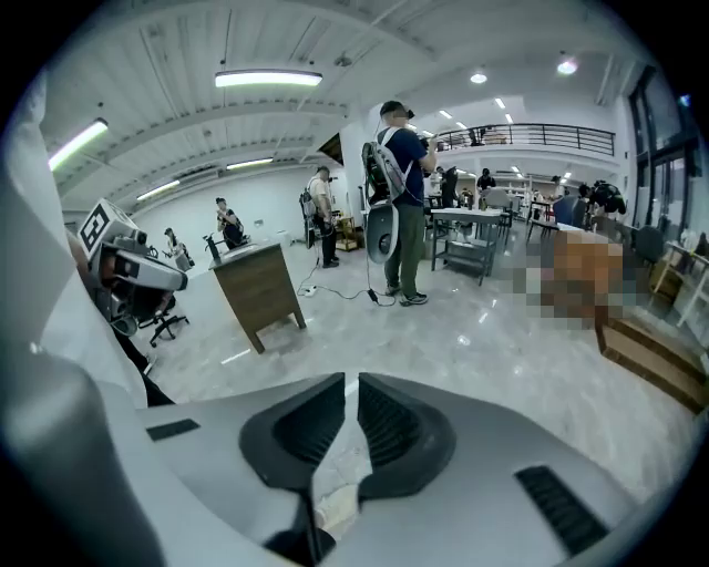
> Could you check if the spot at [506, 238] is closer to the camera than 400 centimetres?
yes
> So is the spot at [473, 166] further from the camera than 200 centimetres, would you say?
yes
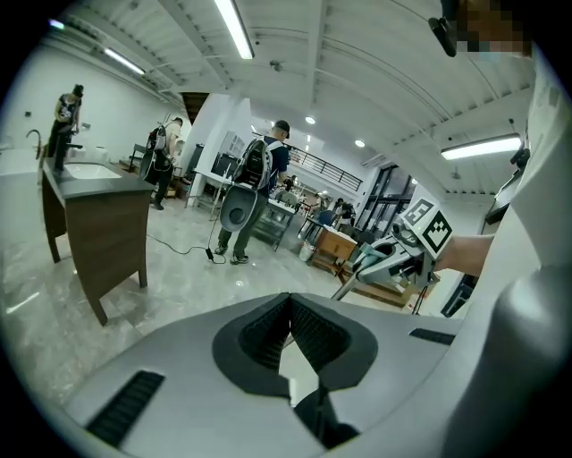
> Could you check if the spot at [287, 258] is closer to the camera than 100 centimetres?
no
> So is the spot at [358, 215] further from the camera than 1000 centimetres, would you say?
no
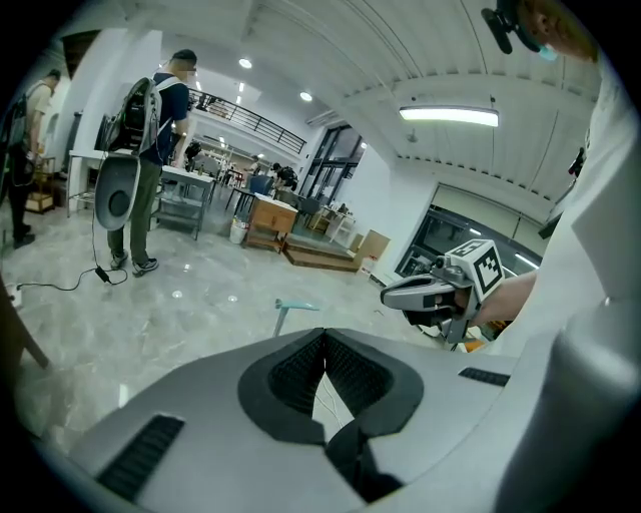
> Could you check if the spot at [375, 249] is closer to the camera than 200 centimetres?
no
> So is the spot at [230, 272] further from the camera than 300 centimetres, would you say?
no
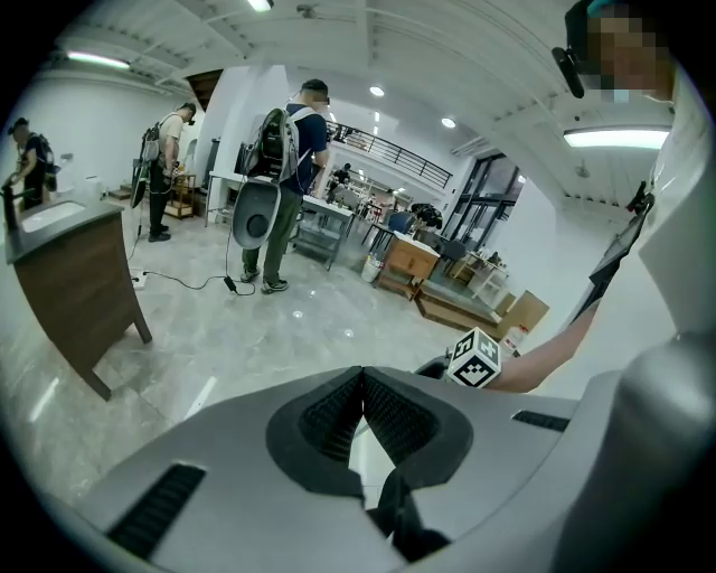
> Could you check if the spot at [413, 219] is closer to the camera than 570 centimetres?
yes
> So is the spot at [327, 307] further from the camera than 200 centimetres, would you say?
no
